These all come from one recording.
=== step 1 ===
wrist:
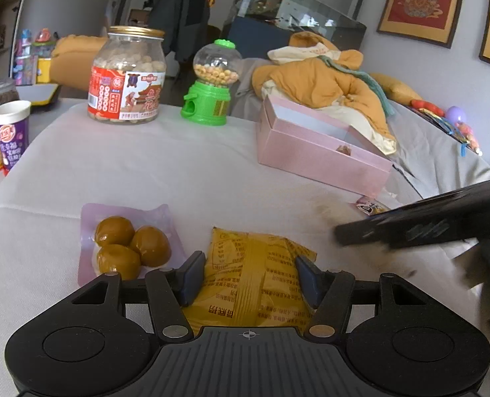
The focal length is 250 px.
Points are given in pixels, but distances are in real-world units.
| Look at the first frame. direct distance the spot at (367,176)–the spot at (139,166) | 302 mm |
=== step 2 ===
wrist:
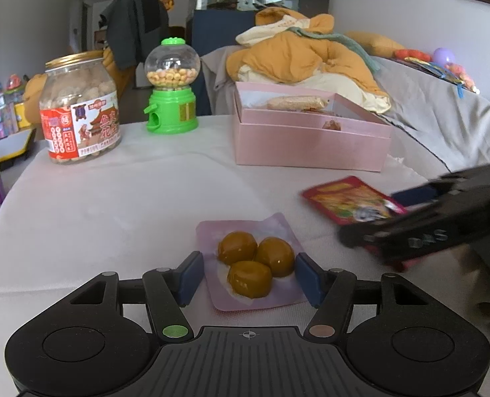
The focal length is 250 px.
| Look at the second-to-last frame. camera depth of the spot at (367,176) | 332 mm |
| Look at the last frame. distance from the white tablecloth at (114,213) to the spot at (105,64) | 1328 mm |
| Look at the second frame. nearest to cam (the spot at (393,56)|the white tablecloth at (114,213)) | the white tablecloth at (114,213) |
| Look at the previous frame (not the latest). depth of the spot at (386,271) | 213 mm |
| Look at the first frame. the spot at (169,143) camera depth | 302 mm |
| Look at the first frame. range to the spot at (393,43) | 1233 mm |
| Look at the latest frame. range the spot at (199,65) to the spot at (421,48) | 1229 mm |
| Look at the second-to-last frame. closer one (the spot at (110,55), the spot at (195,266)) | the spot at (195,266) |
